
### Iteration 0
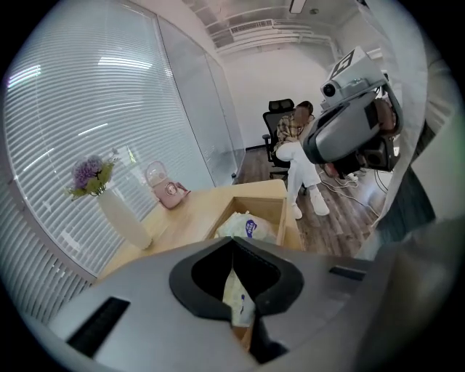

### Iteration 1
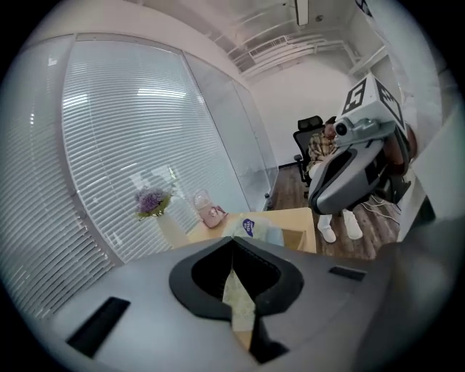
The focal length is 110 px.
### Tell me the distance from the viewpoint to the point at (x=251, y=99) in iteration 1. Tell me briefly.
218.4 centimeters.

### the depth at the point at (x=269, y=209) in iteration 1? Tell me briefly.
163.3 centimeters, roughly.

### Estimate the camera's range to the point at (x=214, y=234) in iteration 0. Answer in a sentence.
I'd estimate 19.3 centimeters.

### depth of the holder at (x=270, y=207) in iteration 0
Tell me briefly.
20.8 centimeters from the camera.

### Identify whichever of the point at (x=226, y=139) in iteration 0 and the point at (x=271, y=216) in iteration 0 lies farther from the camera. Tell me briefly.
the point at (x=226, y=139) in iteration 0

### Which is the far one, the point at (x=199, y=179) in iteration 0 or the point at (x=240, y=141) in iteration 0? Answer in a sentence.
It's the point at (x=240, y=141) in iteration 0.

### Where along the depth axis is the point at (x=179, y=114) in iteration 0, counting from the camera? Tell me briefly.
72.7 centimeters from the camera.

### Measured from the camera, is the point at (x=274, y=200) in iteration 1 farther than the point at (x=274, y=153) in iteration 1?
no

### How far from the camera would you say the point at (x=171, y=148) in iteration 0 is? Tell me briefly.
About 66.0 centimeters.

